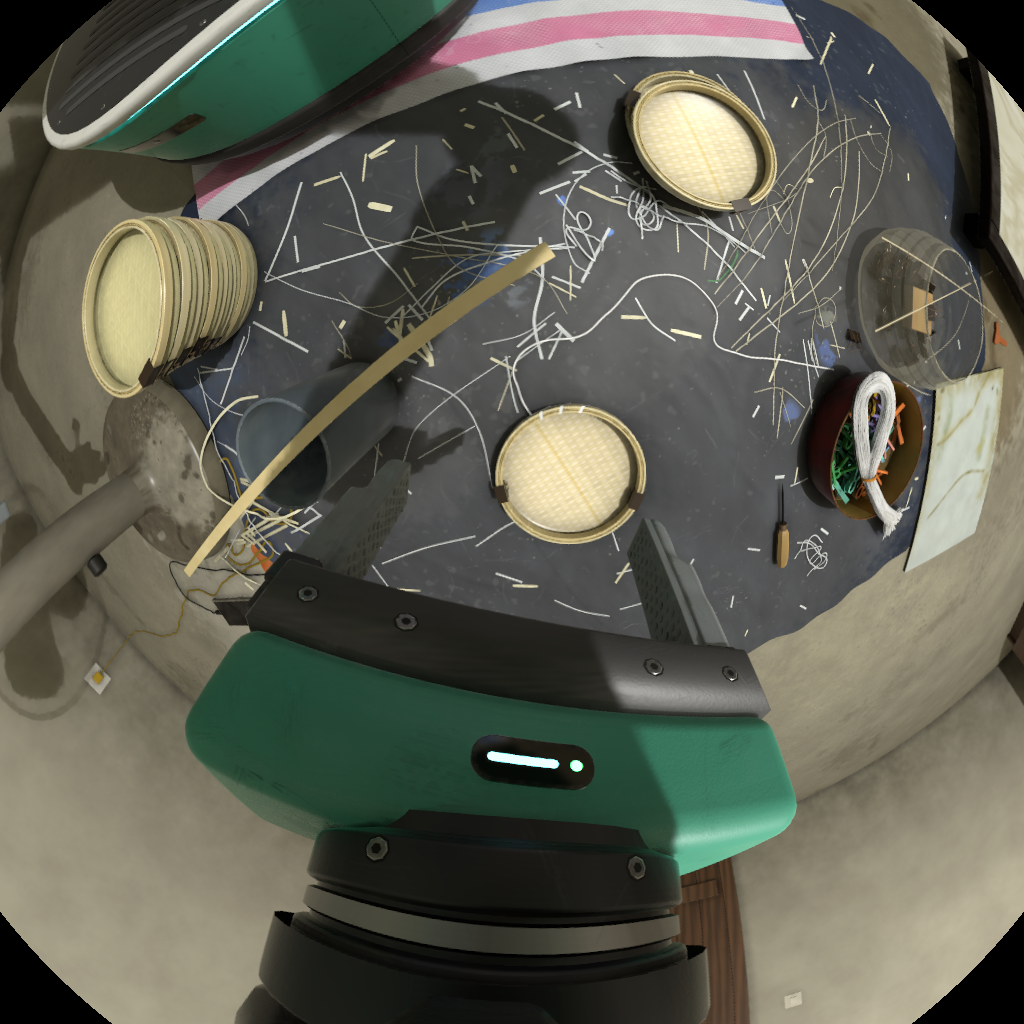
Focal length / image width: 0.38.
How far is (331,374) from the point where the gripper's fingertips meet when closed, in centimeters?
32.1

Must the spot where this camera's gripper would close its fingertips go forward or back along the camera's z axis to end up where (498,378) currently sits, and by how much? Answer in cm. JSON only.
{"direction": "forward", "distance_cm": 28.5}

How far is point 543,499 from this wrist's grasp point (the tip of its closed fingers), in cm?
36.1

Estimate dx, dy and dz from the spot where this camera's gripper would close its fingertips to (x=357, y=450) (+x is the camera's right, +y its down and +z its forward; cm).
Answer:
(-15.9, -6.0, 20.2)

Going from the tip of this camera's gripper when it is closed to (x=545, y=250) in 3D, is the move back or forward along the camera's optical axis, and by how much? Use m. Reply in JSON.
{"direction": "forward", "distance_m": 0.053}

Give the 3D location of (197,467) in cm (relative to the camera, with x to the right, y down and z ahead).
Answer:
(-50.8, -7.2, 48.7)

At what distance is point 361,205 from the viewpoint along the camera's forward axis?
344 mm

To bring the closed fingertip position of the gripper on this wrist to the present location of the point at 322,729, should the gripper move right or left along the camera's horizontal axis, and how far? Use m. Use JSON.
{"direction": "left", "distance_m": 0.033}

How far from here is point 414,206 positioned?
0.347 meters

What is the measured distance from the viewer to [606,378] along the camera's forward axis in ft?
1.444

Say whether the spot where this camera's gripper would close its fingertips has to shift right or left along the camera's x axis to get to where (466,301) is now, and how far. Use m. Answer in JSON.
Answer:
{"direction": "left", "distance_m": 0.036}

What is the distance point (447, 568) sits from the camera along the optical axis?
1.942 ft

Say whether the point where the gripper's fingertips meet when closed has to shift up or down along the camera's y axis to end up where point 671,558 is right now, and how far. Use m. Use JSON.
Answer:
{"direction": "down", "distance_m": 0.018}

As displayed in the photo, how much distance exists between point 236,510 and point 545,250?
371mm

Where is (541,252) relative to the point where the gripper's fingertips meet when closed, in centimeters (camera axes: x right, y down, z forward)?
(1.4, -17.0, 5.4)

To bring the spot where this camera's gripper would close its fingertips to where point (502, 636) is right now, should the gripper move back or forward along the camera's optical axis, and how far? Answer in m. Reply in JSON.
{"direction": "back", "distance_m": 0.092}

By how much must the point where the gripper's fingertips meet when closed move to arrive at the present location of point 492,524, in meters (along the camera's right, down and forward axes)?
(-0.033, 0.018, 0.385)

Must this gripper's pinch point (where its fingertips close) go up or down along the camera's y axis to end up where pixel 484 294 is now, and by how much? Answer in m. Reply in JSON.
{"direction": "up", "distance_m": 0.145}
